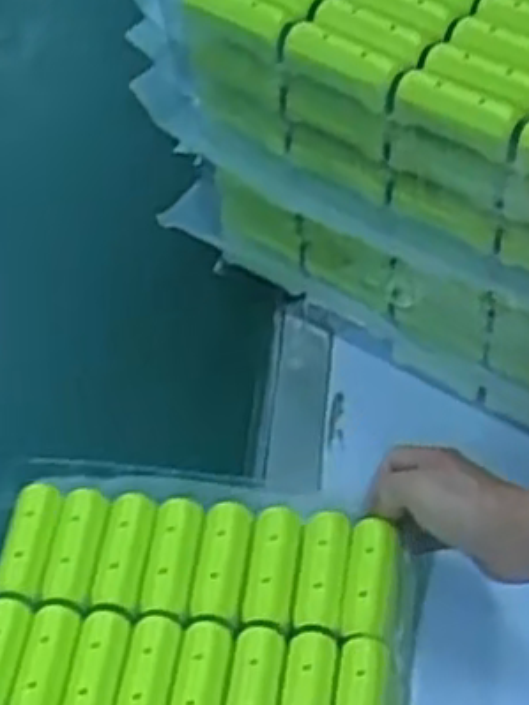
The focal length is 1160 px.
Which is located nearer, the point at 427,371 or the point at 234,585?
the point at 234,585

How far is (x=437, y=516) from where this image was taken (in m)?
0.69

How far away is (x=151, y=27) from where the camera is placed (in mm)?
805

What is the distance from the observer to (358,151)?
0.75 m

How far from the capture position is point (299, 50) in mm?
726

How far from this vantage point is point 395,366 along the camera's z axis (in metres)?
0.90

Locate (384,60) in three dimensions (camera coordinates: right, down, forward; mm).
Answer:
(73, -177, 708)

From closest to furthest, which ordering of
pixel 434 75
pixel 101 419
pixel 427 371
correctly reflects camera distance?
pixel 434 75 < pixel 427 371 < pixel 101 419

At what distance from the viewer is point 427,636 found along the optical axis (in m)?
0.78

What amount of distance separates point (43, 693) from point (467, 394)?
0.38 metres

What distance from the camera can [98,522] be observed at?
74.5 cm

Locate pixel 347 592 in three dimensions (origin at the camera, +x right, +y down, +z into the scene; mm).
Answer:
(51, 148, 709)

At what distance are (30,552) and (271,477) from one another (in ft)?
0.78

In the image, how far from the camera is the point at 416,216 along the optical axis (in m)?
0.76

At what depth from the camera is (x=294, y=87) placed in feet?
2.46

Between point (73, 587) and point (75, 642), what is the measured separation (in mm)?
38

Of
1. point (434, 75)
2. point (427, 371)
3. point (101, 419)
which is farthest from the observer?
point (101, 419)

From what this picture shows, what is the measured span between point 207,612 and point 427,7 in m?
0.40

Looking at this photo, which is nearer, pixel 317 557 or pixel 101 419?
pixel 317 557

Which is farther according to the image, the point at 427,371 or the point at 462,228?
the point at 427,371

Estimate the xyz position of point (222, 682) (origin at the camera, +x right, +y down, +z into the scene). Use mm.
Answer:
(-25, 196, 686)

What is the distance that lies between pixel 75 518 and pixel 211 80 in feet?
1.00

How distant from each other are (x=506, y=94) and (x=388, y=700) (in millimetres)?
367
